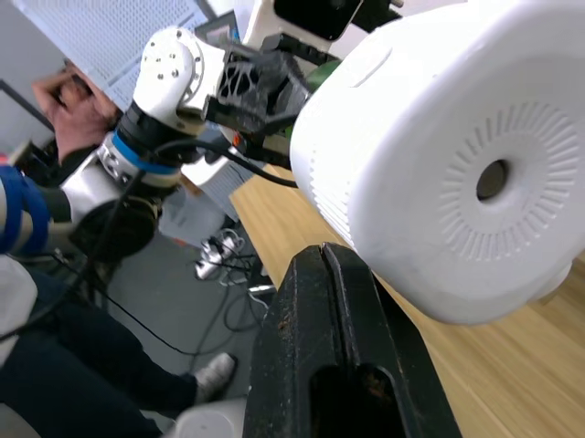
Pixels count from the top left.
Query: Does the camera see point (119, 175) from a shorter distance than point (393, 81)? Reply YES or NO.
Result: NO
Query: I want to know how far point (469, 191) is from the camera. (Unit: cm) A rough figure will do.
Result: 7 cm
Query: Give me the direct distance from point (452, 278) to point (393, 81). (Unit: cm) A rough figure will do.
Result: 4 cm
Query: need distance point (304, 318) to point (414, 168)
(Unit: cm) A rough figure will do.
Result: 3 cm
